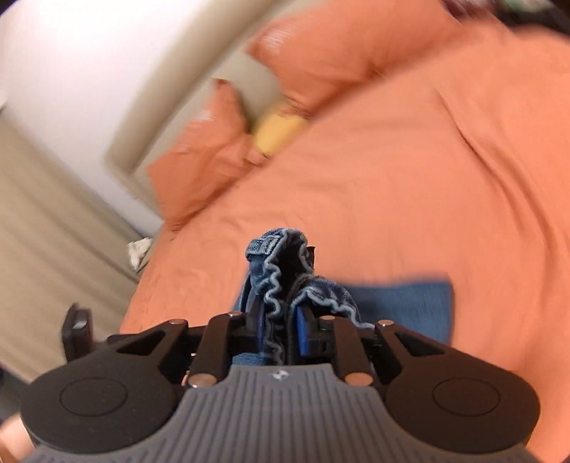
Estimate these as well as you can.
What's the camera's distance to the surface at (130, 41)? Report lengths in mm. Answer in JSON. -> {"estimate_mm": 841}
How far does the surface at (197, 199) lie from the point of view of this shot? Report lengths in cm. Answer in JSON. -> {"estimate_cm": 102.4}
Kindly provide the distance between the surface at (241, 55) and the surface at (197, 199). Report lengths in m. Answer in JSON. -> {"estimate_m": 0.611}
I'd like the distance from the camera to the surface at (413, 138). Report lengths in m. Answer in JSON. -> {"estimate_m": 0.405}
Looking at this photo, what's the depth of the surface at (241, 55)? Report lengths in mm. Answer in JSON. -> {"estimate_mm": 819}
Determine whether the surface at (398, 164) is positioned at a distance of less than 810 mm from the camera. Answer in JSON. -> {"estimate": true}
